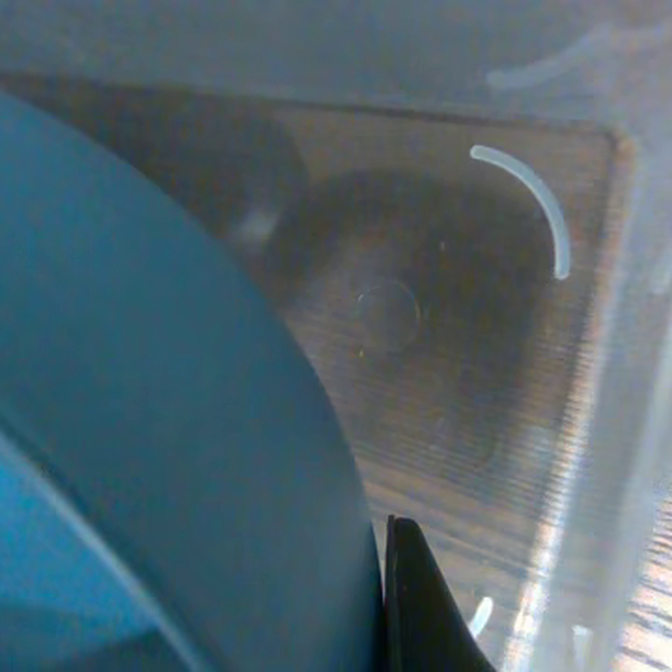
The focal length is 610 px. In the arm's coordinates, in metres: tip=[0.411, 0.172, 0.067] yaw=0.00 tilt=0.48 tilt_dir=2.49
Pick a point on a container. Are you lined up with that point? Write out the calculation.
Container: at (514, 374)
Where the gripper would land: (456, 425)
Error right in the image ≈ 0.015 m
Error up in the image ≈ 0.015 m
Image right, in the arm's axes = (cos(yaw), sin(yaw)) = (cos(0.00), sin(0.00)) = (1.000, 0.000)
Image up, in the arm's axes = (-sin(yaw), cos(yaw)) = (0.000, 1.000)
Move = error right * image right + error up * image up = 0.015 * (1.000, 0.000) + 0.015 * (0.000, 1.000) = (0.015, 0.015) m
Target = tip + move = (0.411, 0.172) + (0.015, 0.015) = (0.426, 0.187) m
Length of the move = sqrt(0.015^2 + 0.015^2) = 0.021 m
Lined up (within 0.02 m)? 0.021 >= 0.02, so no
